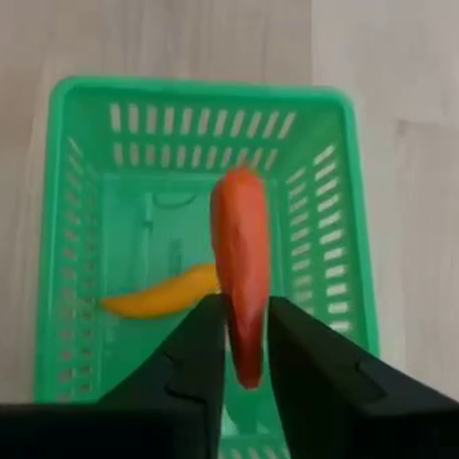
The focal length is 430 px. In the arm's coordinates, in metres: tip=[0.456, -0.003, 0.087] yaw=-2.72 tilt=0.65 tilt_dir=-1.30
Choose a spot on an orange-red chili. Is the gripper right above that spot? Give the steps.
Orange-red chili: at (241, 285)
Where the gripper would land: (250, 315)
Error right in the picture ≈ -0.004 m
Error up in the picture ≈ 0.006 m
Picture right, in the arm's axes = (cos(yaw), sin(yaw)) = (cos(-2.72), sin(-2.72)) = (-0.912, -0.409)
Picture up, in the arm's axes = (-sin(yaw), cos(yaw)) = (0.409, -0.912)
Move = error right × picture right + error up × picture up = -0.004 × (-0.912, -0.409) + 0.006 × (0.409, -0.912) = (0.006, -0.004) m
New position = tip + move = (0.456, -0.003) + (0.006, -0.004) = (0.462, -0.007) m
Distance to move = √(0.006² + (-0.004)²) = 0.007 m
Lined up (within 0.02 m)? 0.007 < 0.02, so yes
